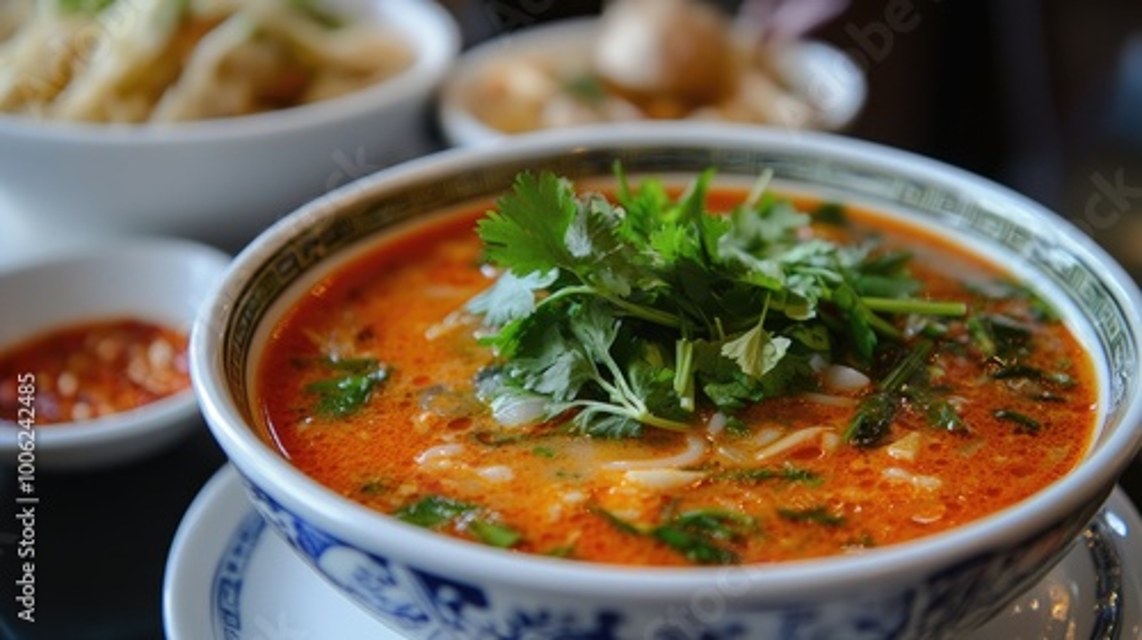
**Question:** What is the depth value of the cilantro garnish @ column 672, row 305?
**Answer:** 36.2cm

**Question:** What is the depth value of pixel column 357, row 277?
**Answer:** 40.8cm

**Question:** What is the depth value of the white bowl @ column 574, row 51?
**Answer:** 65.8cm

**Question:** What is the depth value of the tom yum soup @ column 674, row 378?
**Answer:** 35.2cm

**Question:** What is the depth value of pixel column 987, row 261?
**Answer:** 41.2cm

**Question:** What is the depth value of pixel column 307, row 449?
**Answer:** 35.3cm

